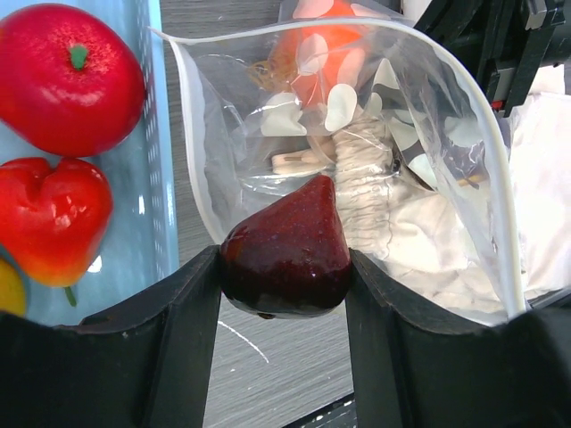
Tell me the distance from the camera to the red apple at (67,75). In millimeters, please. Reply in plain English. 167 millimetres.
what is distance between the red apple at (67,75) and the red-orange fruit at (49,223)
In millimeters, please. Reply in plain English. About 75 millimetres, straight-line.
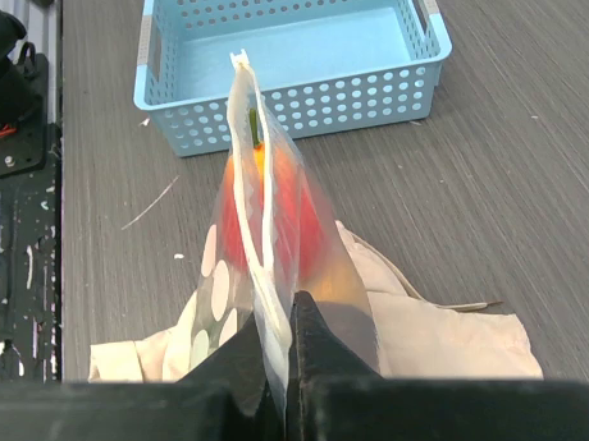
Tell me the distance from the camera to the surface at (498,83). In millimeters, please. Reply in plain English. 536 millimetres.
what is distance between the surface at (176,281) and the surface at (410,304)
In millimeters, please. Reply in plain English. About 212 millimetres, straight-line.
